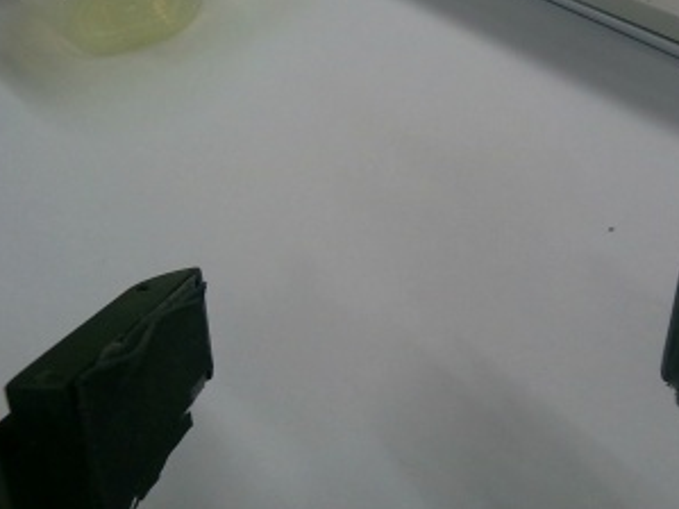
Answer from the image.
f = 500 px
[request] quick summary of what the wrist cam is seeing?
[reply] Two dark gripper fingers over a plain whitish surface, with a see-through yellowish item at the top left and the edge of a pale object at the top right.
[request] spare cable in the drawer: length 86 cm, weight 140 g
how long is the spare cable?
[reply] The spare cable is 86 cm long.
[request] Give the depth of point 269,353 relative to the camera. (in centimeters) Number only.
[reply] 15.3
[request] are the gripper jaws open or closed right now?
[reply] The jaws are open, with a wide gap between them.
[request] Estimate depth: the point at 123,12. (in centimeters) Number only.
[reply] 26.5
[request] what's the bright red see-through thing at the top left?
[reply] It's pale yellow, not red.
